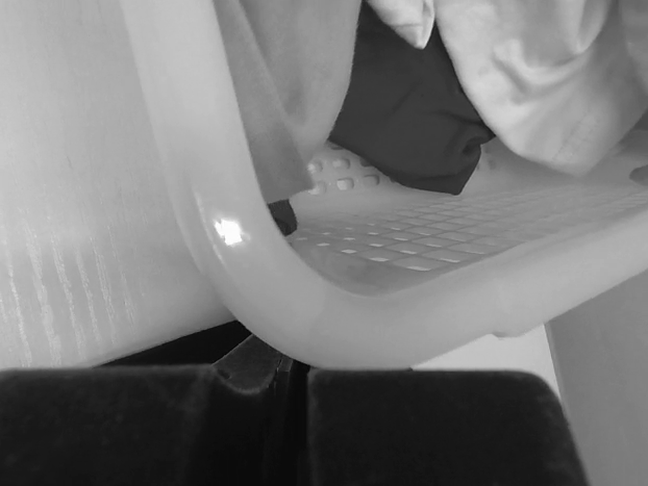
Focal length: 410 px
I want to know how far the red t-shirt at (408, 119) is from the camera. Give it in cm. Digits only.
18.9

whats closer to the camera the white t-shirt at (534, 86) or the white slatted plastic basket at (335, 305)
white slatted plastic basket

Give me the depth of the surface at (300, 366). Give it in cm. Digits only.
7.5

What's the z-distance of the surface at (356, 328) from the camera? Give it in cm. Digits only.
7.3

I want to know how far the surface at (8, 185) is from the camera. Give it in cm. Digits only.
13.0

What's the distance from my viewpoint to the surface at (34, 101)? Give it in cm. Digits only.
13.6

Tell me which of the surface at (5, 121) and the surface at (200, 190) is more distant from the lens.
surface at (5, 121)

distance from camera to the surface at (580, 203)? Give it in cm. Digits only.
17.2

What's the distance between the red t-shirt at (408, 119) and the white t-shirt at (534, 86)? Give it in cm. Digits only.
6.8

